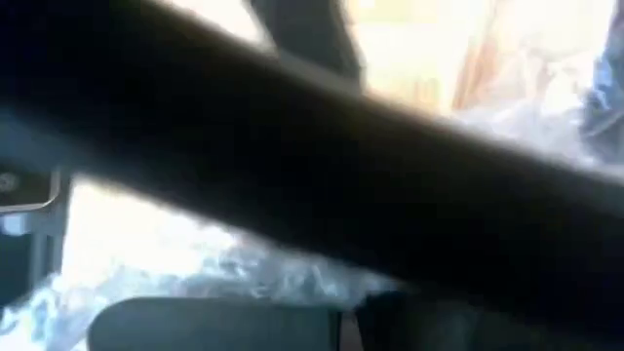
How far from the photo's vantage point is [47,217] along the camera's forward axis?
14.1cm

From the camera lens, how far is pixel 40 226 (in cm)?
14.1
